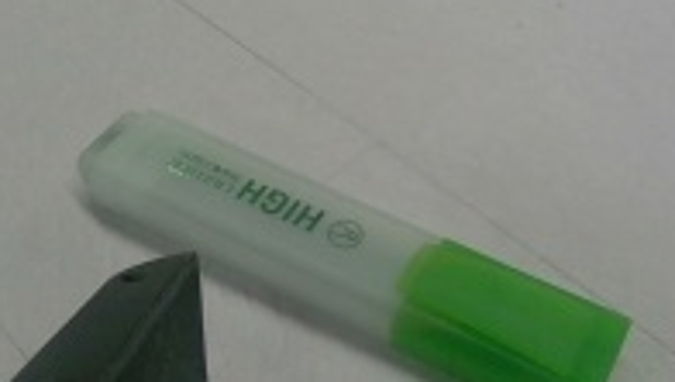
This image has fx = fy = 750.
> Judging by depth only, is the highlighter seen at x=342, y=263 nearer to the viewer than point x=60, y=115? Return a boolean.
true
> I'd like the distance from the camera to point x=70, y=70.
20.9 centimeters
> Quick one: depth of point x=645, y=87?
19.6 centimeters
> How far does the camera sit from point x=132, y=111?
17.8 centimeters
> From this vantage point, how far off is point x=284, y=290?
15.7 centimeters
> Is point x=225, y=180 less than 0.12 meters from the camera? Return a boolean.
false
